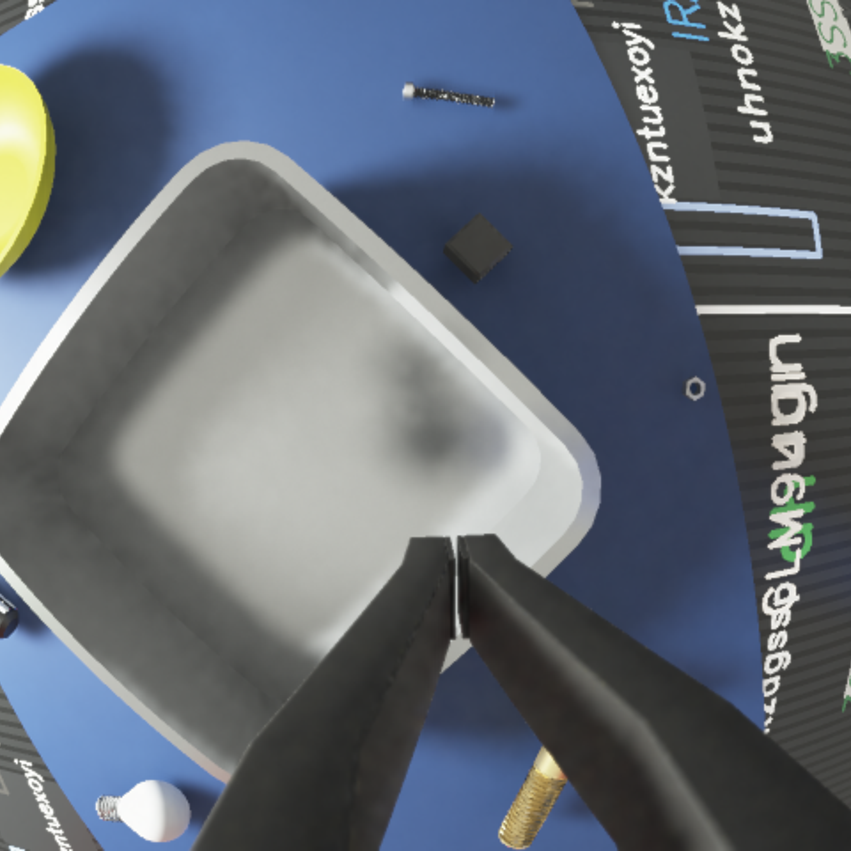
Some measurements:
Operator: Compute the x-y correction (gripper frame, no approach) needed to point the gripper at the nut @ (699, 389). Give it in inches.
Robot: 4.9 inches to the right and 1.6 inches up
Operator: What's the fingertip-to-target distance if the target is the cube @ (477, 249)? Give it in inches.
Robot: 5.3 inches
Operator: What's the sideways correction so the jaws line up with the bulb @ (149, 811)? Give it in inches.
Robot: 5.9 inches to the left
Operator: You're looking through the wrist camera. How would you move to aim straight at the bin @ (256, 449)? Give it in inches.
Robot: 3.1 inches to the left and 0.5 inches up
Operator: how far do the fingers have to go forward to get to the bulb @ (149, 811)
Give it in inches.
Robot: 2.9 inches
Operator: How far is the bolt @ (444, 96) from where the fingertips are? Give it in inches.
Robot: 8.1 inches
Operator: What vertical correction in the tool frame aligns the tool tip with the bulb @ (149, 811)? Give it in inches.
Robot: 7.1 inches down
